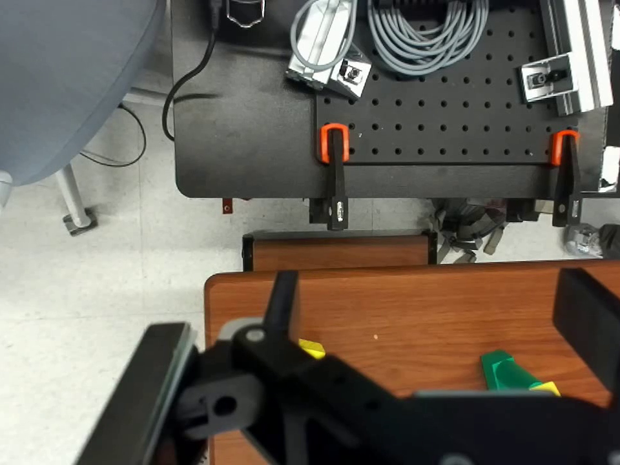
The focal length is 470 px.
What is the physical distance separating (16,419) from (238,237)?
27.80 inches

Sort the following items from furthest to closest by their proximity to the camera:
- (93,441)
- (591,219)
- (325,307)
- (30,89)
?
1. (591,219)
2. (30,89)
3. (325,307)
4. (93,441)

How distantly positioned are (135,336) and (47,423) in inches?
11.87

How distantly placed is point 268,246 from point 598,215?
1077 mm

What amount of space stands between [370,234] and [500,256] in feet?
1.242

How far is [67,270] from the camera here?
1.233 metres

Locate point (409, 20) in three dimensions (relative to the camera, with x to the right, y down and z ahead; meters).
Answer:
(0.104, -0.221, 0.487)

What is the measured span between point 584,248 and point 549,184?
37.83 inches

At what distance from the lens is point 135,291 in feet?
4.136

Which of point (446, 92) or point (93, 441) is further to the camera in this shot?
point (446, 92)

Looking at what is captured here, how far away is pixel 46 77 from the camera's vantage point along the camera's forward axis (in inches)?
29.58

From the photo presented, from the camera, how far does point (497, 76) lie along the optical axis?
50.4cm

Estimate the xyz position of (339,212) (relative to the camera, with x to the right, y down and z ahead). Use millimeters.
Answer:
(30, -21, 482)

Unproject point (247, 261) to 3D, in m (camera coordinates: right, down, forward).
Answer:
(-0.161, 0.076, 1.261)

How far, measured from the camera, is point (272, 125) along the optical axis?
498 mm

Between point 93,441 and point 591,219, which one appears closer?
point 93,441

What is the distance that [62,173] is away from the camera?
41.70 inches

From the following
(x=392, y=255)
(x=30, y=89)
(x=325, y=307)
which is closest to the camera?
(x=325, y=307)

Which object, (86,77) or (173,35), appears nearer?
(173,35)

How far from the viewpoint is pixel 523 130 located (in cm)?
50.9

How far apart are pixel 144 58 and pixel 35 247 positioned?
26.10 inches

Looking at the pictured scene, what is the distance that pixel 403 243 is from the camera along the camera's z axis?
46.72 inches

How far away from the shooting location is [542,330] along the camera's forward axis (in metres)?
0.588
